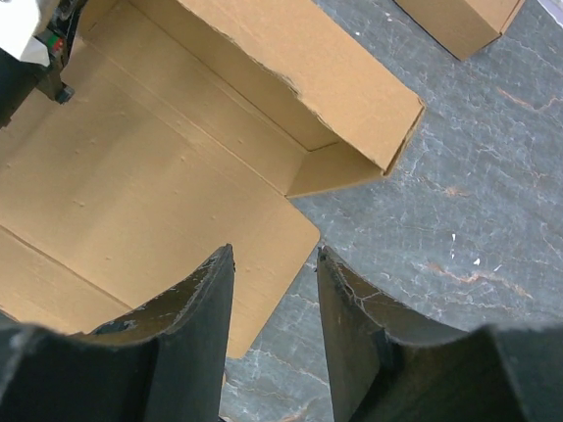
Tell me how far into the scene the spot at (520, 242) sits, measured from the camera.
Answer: About 50.9cm.
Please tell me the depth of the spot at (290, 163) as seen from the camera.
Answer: Approximately 42.4cm.
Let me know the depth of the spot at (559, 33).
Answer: 56.6cm from the camera.
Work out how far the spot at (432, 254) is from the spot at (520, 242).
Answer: The distance is about 14.2cm.
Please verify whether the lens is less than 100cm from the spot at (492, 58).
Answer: yes
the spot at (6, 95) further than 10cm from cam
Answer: yes
